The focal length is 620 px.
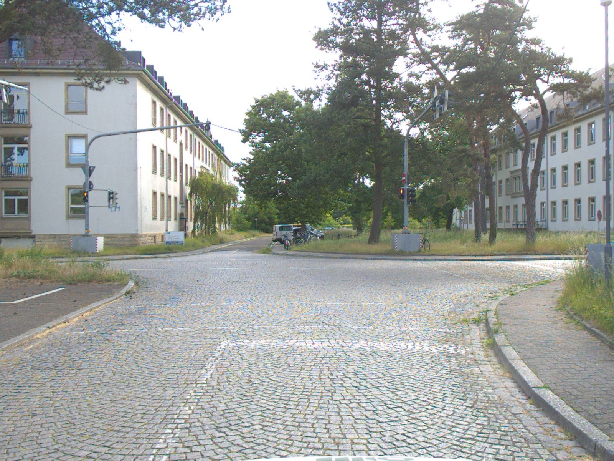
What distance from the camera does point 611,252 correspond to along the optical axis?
1130 centimetres

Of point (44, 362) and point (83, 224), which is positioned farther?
point (83, 224)

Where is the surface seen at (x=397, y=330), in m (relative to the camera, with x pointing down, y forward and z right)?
(1.43, 9.24, 1.36)

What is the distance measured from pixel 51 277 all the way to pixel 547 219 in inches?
2487

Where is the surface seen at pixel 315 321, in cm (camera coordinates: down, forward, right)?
(140, 1003, 14)

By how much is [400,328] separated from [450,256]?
72.8ft

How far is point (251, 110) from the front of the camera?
179 feet

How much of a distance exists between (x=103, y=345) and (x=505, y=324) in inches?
229

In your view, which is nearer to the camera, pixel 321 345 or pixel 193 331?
pixel 321 345

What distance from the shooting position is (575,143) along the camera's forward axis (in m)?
62.8

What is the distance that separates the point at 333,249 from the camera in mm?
36053

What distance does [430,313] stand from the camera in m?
11.2

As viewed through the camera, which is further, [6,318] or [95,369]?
[6,318]

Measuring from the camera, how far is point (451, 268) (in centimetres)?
2291

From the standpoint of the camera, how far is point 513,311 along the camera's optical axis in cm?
1076

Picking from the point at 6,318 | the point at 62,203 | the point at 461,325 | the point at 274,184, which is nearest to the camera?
the point at 461,325

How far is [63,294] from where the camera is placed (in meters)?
14.2

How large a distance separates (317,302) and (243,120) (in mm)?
42025

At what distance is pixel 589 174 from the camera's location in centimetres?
5992

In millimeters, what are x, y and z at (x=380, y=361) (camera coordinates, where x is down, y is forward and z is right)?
(1440, 7115, 851)

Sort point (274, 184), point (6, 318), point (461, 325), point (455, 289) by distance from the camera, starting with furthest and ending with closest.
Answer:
point (274, 184) → point (455, 289) → point (6, 318) → point (461, 325)

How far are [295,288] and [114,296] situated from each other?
4216 mm

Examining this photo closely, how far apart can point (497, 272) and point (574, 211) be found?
4733 cm
